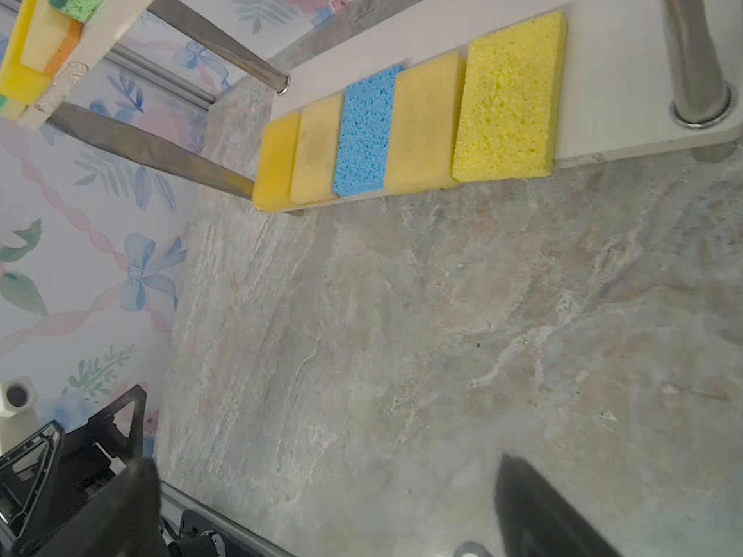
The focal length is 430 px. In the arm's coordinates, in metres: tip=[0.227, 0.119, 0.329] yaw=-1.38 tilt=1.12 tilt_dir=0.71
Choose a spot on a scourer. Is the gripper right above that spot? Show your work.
Scourer: at (515, 61)
Going straight down, the gripper lands at: (645, 454)
Offset right in the image ≈ 0.002 m
Offset up in the image ≈ 0.269 m
Image right, in the arm's axes = (cos(yaw), sin(yaw)) = (cos(-1.38), sin(-1.38)) = (0.190, -0.982)
Image up, in the arm's axes = (-sin(yaw), cos(yaw)) = (0.982, 0.190)
Move = offset right × image right + offset up × image up = 0.002 × (0.190, -0.982) + 0.269 × (0.982, 0.190) = (0.265, 0.049) m
New position = tip + move = (0.227, 0.119) + (0.265, 0.049) = (0.492, 0.168) m
Length of the move = √(0.265² + 0.049²) = 0.269 m
Lined up (within 0.02 m)? 0.269 ≥ 0.02, so no
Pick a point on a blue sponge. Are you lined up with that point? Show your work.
Blue sponge: at (369, 96)
Going straight down, the gripper lands at: (645, 454)
Offset right in the image ≈ -0.146 m
Offset up in the image ≈ 0.329 m
Image right, in the arm's axes = (cos(yaw), sin(yaw)) = (cos(-1.38), sin(-1.38)) = (0.190, -0.982)
Image up, in the arm's axes = (-sin(yaw), cos(yaw)) = (0.982, 0.190)
Move = offset right × image right + offset up × image up = -0.146 × (0.190, -0.982) + 0.329 × (0.982, 0.190) = (0.295, 0.206) m
New position = tip + move = (0.227, 0.119) + (0.295, 0.206) = (0.522, 0.325) m
Length of the move = √(0.295² + 0.206²) = 0.360 m
Lined up (within 0.02 m)? 0.360 ≥ 0.02, so no
